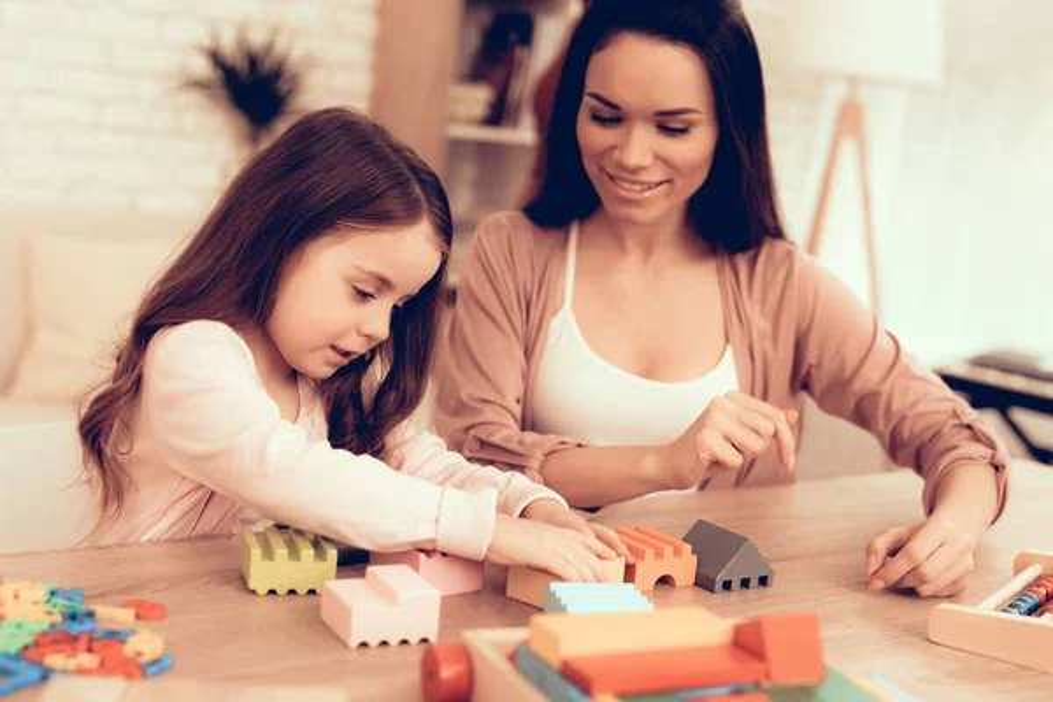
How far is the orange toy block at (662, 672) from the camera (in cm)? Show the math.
Edges: (568, 679), (762, 662)
Real size ≈ 12.4 cm
Size in pixels = √((762 - 568)² + (679 - 662)²) = 195 px
Focal length ≈ 1230 px
Depth = focal length × real size / size in pixels = 1230 × 12.4 / 195 = 78.2 cm
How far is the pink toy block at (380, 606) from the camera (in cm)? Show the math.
Edges: (319, 609), (441, 602)
Real size ≈ 9.7 cm
Size in pixels = √((441 - 319)² + (609 - 602)²) = 122 px
Depth = focal length × real size / size in pixels = 1230 × 9.7 / 122 = 97.8 cm
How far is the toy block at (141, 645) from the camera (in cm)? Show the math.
Edges: (123, 645), (164, 645)
Real size ≈ 3.0 cm
Size in pixels = 164 - 123 = 41 px
Depth = focal length × real size / size in pixels = 1230 × 3.0 / 41 = 90.0 cm
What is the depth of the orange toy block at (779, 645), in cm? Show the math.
Edges: (733, 643), (823, 643)
Real size ≈ 5.9 cm
Size in pixels = 823 - 733 = 90 px
Depth = focal length × real size / size in pixels = 1230 × 5.9 / 90 = 80.6 cm
